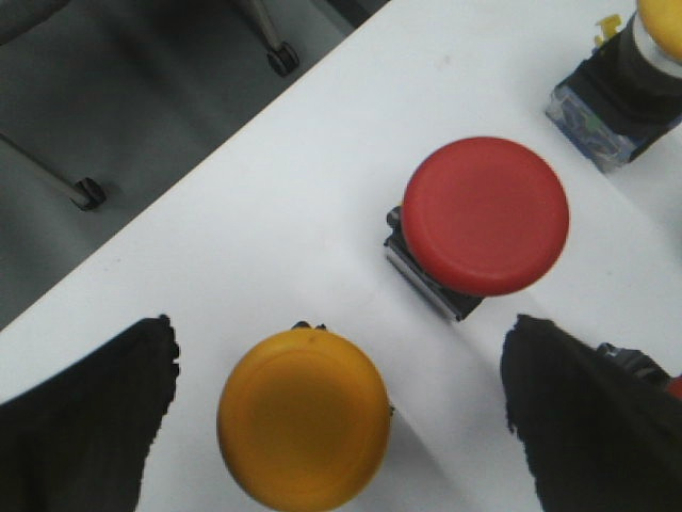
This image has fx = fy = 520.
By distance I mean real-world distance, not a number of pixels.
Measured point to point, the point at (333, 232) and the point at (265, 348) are 101 mm apart.
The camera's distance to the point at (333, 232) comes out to 218 mm.
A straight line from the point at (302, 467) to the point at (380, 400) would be 22 mm long.
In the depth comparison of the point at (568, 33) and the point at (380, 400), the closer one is the point at (380, 400).
